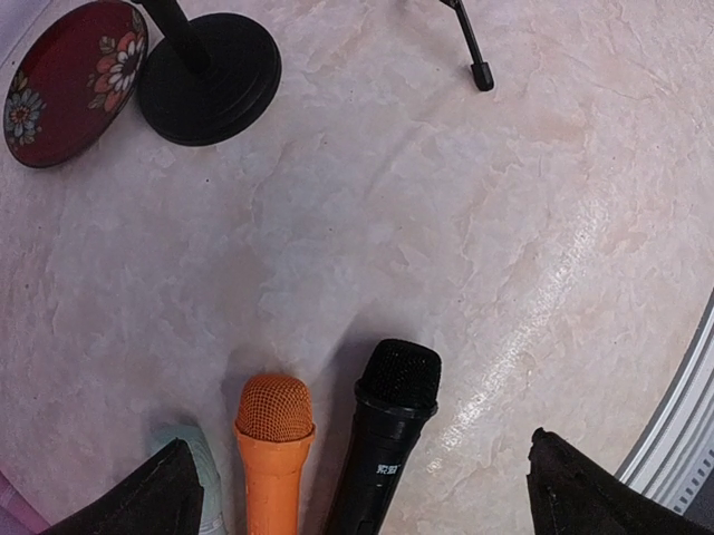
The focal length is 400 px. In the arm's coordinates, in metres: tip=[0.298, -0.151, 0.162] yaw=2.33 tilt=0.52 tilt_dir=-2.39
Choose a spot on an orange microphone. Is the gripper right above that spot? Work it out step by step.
Orange microphone: pixel (273, 428)
Going straight down, the gripper lands at: (360, 362)
Error right in the picture ≈ -0.049 m
Error up in the picture ≈ -0.030 m
Picture right, in the arm's axes = (cos(yaw), sin(yaw)) = (cos(2.33), sin(2.33)) = (-0.688, 0.725)
Picture up, in the arm's axes = (-sin(yaw), cos(yaw)) = (-0.725, -0.688)
Move = error right × picture right + error up × picture up = -0.049 × (-0.688, 0.725) + (-0.030) × (-0.725, -0.688) = (0.055, -0.015) m
New position = tip + move = (0.298, -0.151) + (0.055, -0.015) = (0.353, -0.166) m
Distance to move = √(0.055² + (-0.015)²) = 0.057 m
Lined up (within 0.02 m)? 0.057 ≥ 0.02, so no
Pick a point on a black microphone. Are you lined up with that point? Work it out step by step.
Black microphone: pixel (397, 387)
Going straight down, the gripper lands at: (360, 362)
Error right in the picture ≈ 0.020 m
Error up in the picture ≈ -0.007 m
Picture right, in the arm's axes = (cos(yaw), sin(yaw)) = (cos(2.33), sin(2.33)) = (-0.688, 0.725)
Picture up, in the arm's axes = (-sin(yaw), cos(yaw)) = (-0.725, -0.688)
Move = error right × picture right + error up × picture up = 0.020 × (-0.688, 0.725) + (-0.007) × (-0.725, -0.688) = (-0.009, 0.019) m
New position = tip + move = (0.298, -0.151) + (-0.009, 0.019) = (0.289, -0.132) m
Distance to move = √((-0.009)² + 0.019²) = 0.021 m
Lined up (within 0.02 m)? 0.021 ≥ 0.02, so no
